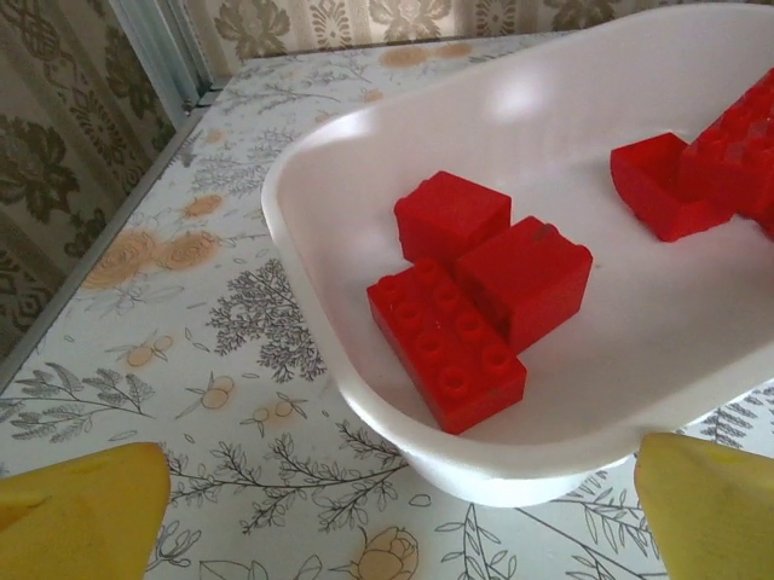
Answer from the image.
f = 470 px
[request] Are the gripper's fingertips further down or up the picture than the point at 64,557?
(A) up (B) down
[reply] A
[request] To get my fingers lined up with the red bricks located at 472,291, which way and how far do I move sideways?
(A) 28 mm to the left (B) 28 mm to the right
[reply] B
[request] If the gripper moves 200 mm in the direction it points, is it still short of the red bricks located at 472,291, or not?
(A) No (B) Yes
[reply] A
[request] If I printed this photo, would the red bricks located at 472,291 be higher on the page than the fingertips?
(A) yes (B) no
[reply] A
